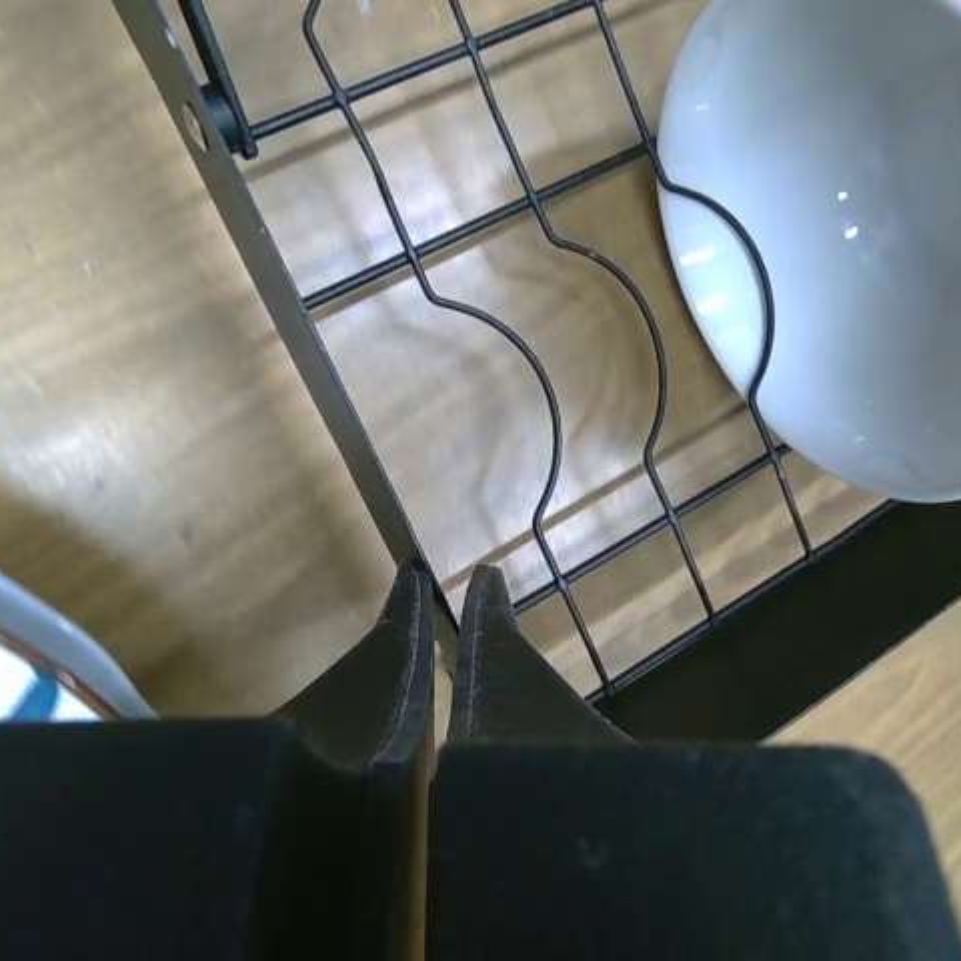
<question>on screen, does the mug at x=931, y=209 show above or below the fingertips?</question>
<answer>Above</answer>
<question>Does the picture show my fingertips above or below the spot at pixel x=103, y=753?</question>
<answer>Above</answer>
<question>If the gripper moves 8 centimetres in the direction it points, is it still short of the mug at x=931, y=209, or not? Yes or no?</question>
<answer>No</answer>
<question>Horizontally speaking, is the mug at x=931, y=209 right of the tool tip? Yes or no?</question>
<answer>Yes</answer>
